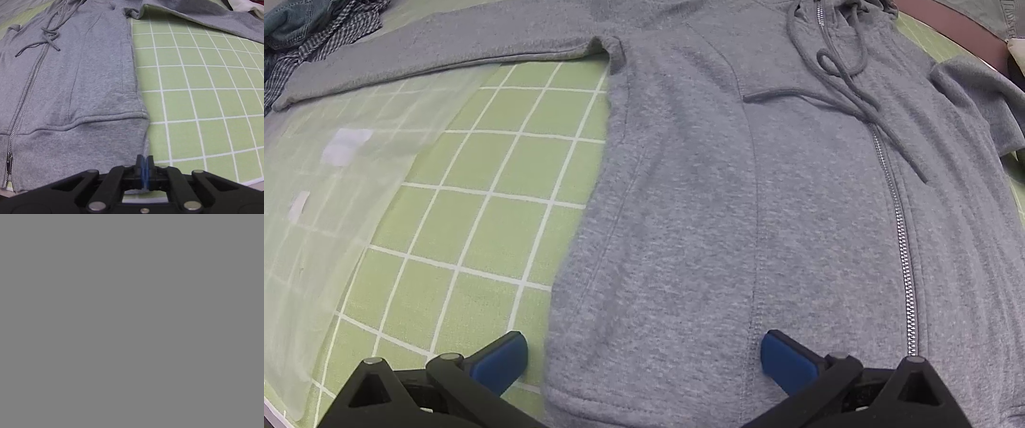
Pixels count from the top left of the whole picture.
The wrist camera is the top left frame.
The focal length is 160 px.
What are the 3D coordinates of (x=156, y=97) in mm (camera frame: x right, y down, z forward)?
(32, -12, 212)

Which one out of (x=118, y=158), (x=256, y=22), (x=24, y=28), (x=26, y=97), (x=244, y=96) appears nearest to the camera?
(x=118, y=158)

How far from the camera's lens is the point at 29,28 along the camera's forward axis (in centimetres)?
38.7

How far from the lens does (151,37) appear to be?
11.20 inches

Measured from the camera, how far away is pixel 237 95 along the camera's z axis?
0.202 metres

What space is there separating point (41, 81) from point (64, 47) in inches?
3.43

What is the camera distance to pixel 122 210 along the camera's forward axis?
0.167 feet

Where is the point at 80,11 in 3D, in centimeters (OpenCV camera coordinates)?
(-14.5, -26.4, 37.5)

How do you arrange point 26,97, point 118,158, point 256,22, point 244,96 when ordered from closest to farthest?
point 118,158 → point 244,96 → point 26,97 → point 256,22

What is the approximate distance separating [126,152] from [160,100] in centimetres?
8.2

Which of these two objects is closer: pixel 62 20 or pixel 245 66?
pixel 245 66

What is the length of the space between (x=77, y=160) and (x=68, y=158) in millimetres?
12

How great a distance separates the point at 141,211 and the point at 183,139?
0.140 m

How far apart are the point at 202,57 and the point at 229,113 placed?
0.361 feet

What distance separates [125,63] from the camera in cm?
22.6

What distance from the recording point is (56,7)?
0.428 meters

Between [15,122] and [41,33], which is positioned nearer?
[15,122]

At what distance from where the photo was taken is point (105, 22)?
314mm

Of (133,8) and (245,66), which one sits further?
(133,8)

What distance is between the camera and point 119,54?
0.242 metres

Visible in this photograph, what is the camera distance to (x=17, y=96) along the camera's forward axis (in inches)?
9.26

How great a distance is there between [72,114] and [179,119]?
133mm

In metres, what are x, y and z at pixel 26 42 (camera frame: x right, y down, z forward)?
(-0.281, -0.176, 0.341)
